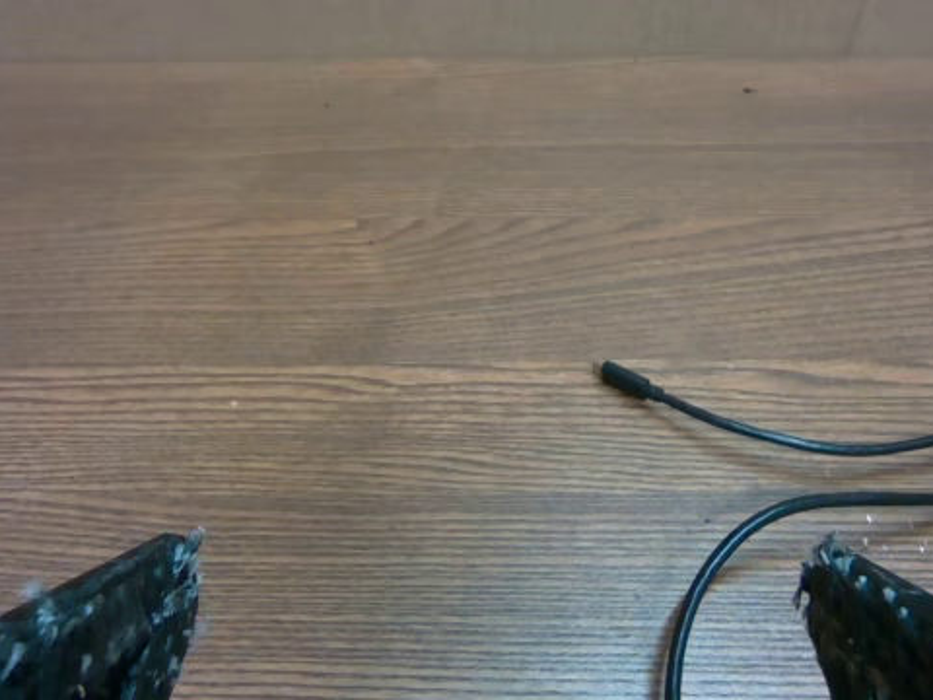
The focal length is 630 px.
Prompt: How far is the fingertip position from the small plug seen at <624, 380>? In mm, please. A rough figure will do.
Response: Roughly 203 millimetres.

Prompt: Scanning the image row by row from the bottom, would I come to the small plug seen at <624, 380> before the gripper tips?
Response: No.

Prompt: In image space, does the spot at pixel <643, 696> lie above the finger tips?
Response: No.

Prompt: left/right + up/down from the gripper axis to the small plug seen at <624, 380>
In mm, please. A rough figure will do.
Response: Right: 52 millimetres, then down: 67 millimetres.

